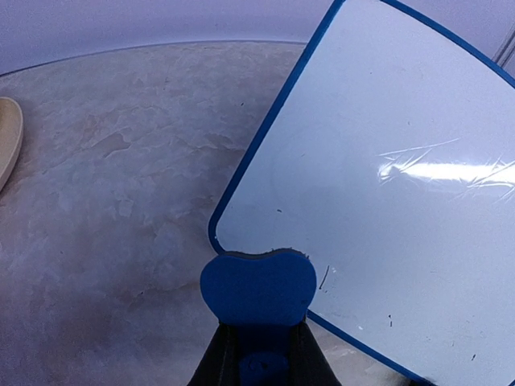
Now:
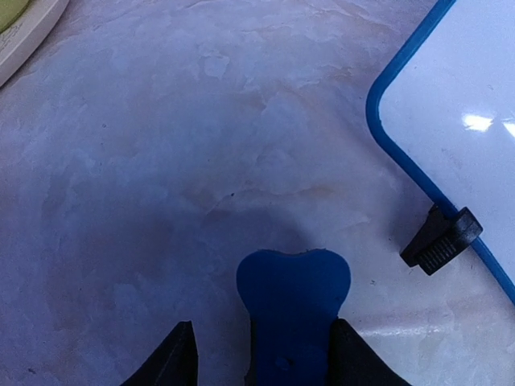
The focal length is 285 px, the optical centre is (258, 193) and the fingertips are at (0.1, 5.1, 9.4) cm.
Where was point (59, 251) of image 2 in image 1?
[45, 333]
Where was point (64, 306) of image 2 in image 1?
[52, 367]
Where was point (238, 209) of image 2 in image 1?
[146, 301]
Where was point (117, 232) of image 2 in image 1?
[80, 319]
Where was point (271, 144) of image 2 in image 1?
[161, 259]
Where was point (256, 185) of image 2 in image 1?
[154, 286]
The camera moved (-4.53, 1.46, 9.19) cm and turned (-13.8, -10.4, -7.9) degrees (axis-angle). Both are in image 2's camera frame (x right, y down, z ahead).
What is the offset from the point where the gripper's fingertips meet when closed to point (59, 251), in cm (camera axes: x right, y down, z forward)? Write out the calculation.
In image 1: (45, 333)
Lens distortion: too large to triangulate
Estimated depth ≈ 11.8 cm
Right of the camera ≈ -10.1 cm
Down from the camera ≈ 2.9 cm
From the fingertips = (right, down, depth) - fingertips = (-10.1, 2.9, 11.8) - (0.1, 5.1, 9.4) = (-10.2, -2.2, 2.4) cm
If I closed now, would that point be between the fingertips? no
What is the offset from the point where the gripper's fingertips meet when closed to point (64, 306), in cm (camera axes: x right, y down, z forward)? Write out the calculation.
In image 1: (52, 367)
Lens distortion: too large to triangulate
Estimated depth ≈ 11.1 cm
Right of the camera ≈ -9.6 cm
Down from the camera ≈ 5.6 cm
From the fingertips = (right, down, depth) - fingertips = (-9.6, 5.6, 11.1) - (0.1, 5.1, 9.4) = (-9.7, 0.5, 1.7) cm
If I closed now, would that point be between the fingertips? no
